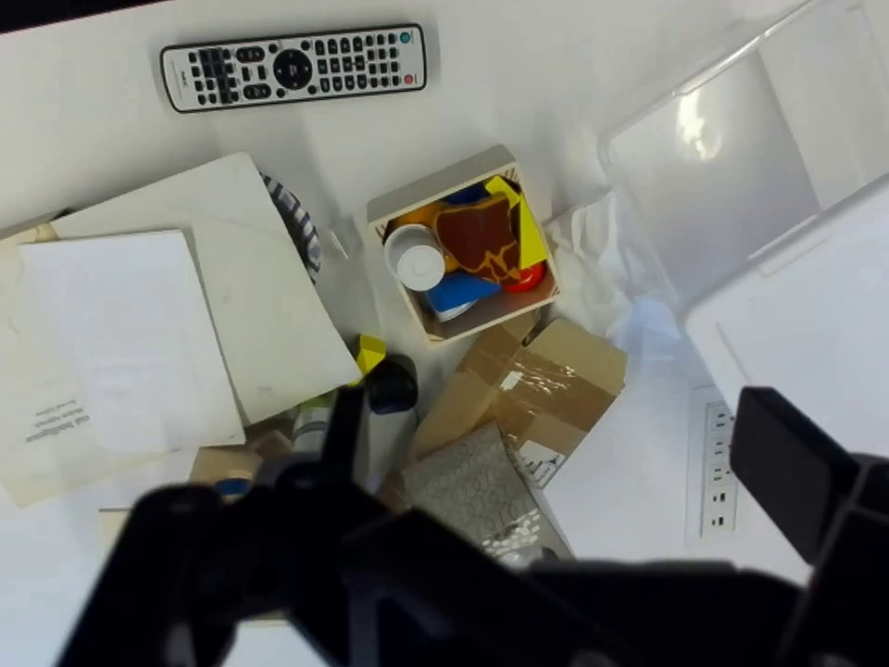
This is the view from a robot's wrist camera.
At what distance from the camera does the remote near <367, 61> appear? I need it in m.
0.538m
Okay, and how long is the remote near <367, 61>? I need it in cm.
20.4cm
